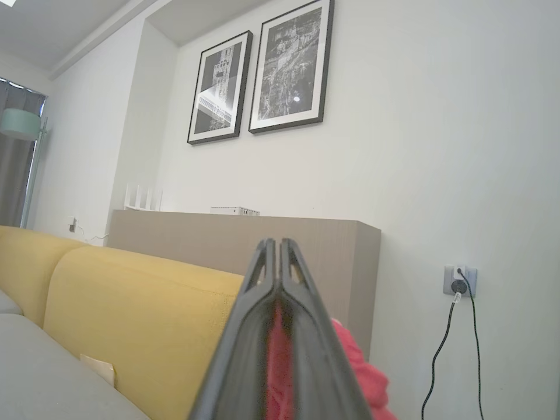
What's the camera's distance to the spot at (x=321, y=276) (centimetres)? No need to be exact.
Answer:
I'd estimate 85 centimetres.
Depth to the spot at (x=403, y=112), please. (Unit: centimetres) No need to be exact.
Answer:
109 centimetres or so.
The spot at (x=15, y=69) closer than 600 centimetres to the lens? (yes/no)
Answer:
yes
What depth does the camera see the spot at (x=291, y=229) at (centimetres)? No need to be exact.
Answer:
The depth is 95 centimetres.
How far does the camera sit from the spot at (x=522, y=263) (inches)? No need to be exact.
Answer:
I'd say 32 inches.
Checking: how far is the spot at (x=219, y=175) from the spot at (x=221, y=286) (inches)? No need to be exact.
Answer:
I'd say 38 inches.
